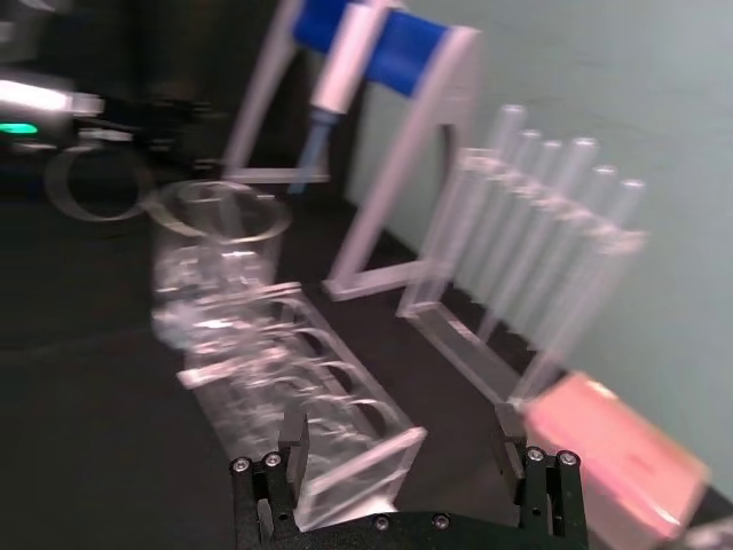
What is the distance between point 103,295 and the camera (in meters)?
0.40

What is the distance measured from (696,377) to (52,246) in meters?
0.81

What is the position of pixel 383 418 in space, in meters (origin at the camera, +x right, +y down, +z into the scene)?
(0.014, 0.114, 0.359)

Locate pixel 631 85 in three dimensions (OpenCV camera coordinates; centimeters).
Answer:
(38.2, -27.4, 64.2)

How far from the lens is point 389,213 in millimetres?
1072

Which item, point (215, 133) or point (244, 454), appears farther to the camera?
point (215, 133)

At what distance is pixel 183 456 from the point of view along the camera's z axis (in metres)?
0.30

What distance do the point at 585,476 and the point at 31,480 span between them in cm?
36.4

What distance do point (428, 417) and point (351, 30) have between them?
1.221 ft

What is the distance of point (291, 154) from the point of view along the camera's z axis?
31.42 inches

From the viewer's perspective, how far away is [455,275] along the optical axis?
952mm

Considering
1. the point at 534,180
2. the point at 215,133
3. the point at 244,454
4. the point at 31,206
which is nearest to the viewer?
the point at 244,454

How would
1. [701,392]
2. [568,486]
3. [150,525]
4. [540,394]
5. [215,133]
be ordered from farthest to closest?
[215,133], [701,392], [540,394], [150,525], [568,486]

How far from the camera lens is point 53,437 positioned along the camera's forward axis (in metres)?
0.29

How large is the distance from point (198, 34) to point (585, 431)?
0.89 metres

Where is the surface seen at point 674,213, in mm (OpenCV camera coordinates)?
(429, -87, 622)

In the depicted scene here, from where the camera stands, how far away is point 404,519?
0.10 m

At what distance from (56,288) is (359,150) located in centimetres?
82.0

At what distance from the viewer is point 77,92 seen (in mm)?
423

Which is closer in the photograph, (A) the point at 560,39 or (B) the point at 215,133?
(A) the point at 560,39

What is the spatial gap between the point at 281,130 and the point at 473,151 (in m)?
0.71

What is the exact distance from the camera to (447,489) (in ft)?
1.08

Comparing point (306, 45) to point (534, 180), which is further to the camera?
point (306, 45)
